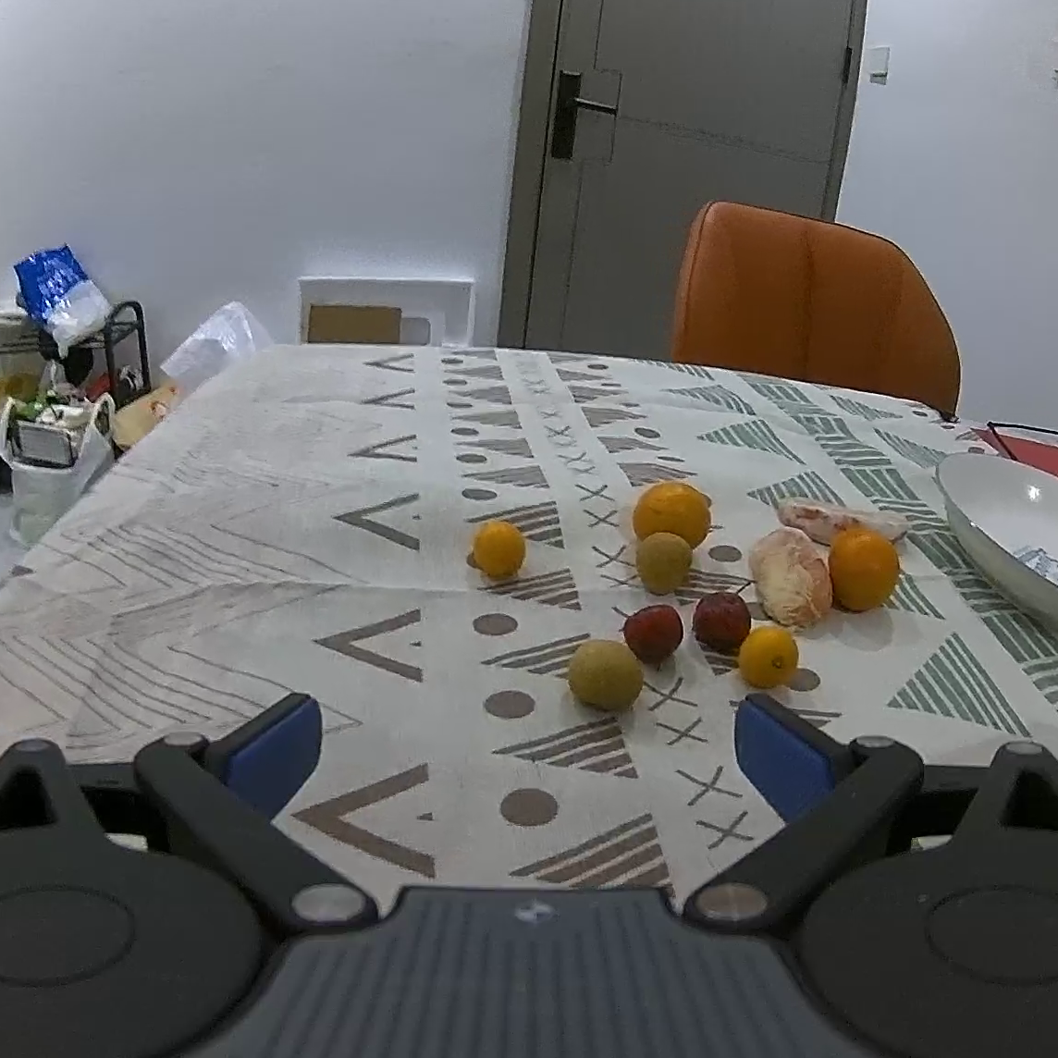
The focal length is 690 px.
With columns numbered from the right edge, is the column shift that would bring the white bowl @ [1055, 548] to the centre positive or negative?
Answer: Positive.
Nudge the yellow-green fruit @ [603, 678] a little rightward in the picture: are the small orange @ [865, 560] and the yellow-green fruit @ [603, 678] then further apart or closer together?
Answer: Closer together.
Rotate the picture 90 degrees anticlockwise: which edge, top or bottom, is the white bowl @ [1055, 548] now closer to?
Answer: Top.
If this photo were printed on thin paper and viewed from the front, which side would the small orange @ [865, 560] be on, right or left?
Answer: Right.
